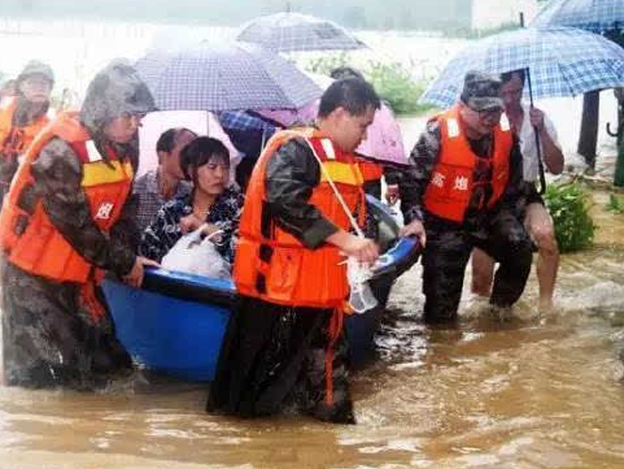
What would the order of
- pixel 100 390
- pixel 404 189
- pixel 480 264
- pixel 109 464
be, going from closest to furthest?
1. pixel 109 464
2. pixel 100 390
3. pixel 404 189
4. pixel 480 264

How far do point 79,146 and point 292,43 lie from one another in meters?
4.03

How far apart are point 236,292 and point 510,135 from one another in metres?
2.28

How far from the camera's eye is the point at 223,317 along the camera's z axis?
547cm

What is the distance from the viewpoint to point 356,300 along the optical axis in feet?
17.5

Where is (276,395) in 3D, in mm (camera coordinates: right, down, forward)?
(-149, 682, 5148)

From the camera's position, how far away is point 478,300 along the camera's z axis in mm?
7797

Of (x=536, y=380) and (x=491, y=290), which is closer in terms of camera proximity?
(x=536, y=380)

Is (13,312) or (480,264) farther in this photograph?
(480,264)

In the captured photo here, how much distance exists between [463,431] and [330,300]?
855 mm

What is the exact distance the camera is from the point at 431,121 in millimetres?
6833

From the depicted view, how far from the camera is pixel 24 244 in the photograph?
17.3ft

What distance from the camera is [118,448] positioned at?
4885mm

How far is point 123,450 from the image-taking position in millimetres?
4873

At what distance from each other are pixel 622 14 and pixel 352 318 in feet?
14.8

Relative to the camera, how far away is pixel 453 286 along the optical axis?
7.12 meters

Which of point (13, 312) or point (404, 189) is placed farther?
point (404, 189)

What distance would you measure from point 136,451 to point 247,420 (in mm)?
549

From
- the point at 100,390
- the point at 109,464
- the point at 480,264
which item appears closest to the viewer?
the point at 109,464

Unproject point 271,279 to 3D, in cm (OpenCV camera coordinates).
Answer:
(-16, 18, 492)

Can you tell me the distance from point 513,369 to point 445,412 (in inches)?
34.4

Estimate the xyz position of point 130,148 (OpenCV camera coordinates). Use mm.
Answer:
(-821, -387, 5477)

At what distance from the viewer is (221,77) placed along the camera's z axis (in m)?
6.10
